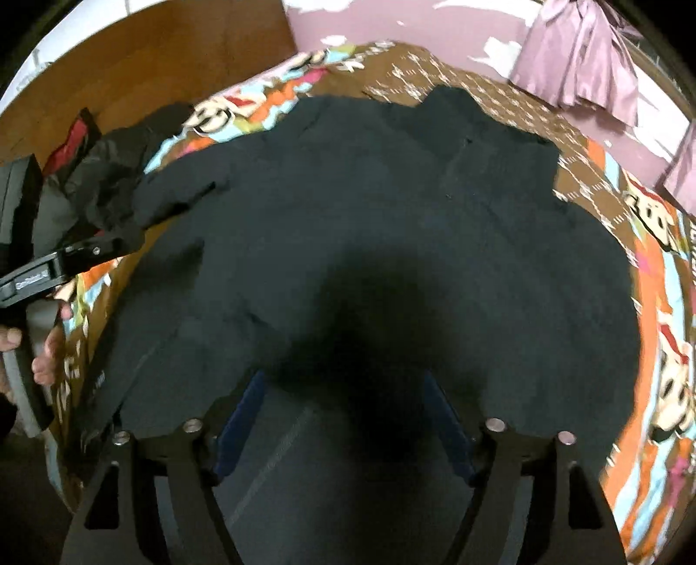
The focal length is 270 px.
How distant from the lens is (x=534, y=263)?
0.655 feet

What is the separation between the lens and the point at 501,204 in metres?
0.232

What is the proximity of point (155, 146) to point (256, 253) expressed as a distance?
0.543m

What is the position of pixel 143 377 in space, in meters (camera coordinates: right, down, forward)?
(-0.184, 0.069, 0.189)

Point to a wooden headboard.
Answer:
(152, 78)

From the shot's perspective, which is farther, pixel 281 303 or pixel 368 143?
pixel 368 143

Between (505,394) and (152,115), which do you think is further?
(152,115)

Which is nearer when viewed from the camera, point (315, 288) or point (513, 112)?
point (315, 288)

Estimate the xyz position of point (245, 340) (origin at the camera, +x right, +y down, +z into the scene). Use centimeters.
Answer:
(-7.7, 3.0, 19.8)

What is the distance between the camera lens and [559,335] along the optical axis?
0.559ft

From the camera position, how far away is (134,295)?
22.1 cm

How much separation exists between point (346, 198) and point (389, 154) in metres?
0.085

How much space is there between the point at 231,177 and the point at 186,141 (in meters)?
0.356

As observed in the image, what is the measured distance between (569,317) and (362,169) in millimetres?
248

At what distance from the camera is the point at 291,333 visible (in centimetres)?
19.5

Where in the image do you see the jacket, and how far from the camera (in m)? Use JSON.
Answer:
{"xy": [392, 243], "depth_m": 0.203}

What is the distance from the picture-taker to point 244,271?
0.217 metres

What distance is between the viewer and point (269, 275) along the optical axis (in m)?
0.211

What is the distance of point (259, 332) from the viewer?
0.199 metres
